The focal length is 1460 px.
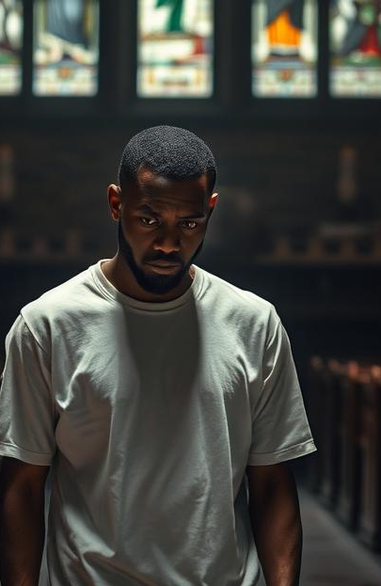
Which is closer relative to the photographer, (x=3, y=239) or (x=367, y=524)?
(x=367, y=524)

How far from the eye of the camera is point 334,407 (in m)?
9.93

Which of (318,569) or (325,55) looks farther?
(325,55)

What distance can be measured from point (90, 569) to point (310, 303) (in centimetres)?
1005

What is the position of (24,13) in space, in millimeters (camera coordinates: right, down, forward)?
(-1589, -2675, 14198)

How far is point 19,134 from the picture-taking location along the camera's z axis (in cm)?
1379

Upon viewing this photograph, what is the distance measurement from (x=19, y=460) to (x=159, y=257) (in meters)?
0.50

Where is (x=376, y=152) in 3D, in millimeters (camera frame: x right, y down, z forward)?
(1730, -1298, 13692)

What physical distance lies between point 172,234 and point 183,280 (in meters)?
0.18

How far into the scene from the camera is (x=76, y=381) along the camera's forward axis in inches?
113

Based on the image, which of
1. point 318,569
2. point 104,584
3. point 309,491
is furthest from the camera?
point 309,491

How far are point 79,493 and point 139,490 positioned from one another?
0.15 meters

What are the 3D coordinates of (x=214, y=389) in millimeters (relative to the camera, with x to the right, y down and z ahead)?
(46, 190, 2871)

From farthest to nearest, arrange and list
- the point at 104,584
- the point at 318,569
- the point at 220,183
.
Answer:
the point at 220,183 → the point at 318,569 → the point at 104,584

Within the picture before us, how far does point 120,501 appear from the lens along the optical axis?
2.80m

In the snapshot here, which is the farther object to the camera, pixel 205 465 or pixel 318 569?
pixel 318 569

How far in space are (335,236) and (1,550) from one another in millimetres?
9853

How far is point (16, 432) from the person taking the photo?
9.40 ft

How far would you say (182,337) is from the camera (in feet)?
9.53

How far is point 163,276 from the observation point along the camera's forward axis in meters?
2.81

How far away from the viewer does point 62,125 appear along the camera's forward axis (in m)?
13.8

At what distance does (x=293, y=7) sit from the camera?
1428 centimetres

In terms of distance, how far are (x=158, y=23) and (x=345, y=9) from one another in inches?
71.5
